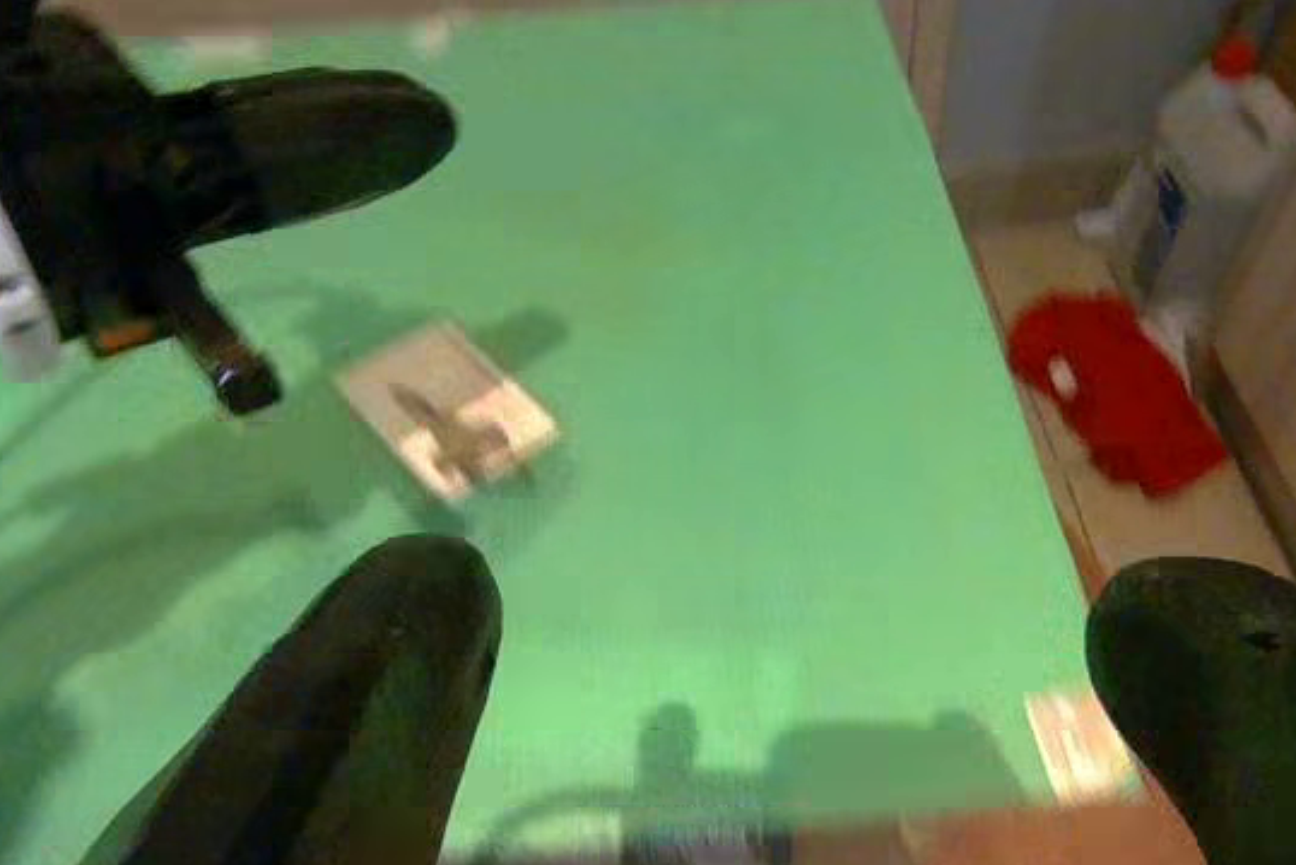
how wide is the small pale card, more than 0.08 m? True or false? -> False
Camera-to-small pale card range (metres)? -> ~0.351 m
